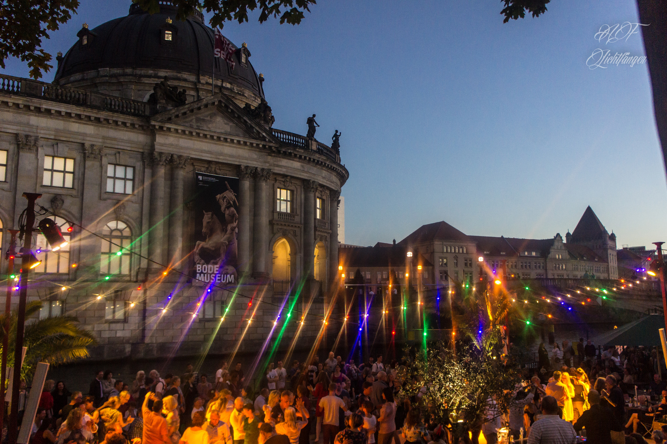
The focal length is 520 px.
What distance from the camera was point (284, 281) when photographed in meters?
37.2

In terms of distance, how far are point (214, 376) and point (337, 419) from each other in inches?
666

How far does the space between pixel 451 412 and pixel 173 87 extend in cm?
3099

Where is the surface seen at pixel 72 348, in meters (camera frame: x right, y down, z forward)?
(-7.69, 3.72, 15.35)

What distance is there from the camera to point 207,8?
711cm

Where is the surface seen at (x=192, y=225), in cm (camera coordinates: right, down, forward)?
(-870, 19, 3225)

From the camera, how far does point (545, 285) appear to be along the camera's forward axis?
62406 mm

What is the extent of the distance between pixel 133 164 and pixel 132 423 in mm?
24881

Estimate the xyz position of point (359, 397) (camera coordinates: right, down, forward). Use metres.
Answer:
(0.53, 3.57, 10.59)

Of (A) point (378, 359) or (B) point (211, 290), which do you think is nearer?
(A) point (378, 359)

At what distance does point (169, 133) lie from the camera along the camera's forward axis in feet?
105

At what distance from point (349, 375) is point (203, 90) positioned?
30396mm

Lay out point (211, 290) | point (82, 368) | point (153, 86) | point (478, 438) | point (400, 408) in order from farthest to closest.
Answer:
1. point (153, 86)
2. point (211, 290)
3. point (82, 368)
4. point (400, 408)
5. point (478, 438)

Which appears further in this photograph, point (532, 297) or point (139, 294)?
point (532, 297)

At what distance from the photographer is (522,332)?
48.2m

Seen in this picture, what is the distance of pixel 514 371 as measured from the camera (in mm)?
9211

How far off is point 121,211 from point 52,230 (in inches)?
859

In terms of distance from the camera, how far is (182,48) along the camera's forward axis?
42594 millimetres

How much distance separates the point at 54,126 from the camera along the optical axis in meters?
28.9

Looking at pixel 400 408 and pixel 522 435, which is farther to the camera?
pixel 400 408

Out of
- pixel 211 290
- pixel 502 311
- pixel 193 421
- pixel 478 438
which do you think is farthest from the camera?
pixel 211 290

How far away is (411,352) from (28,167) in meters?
24.3

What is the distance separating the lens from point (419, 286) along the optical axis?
32844mm
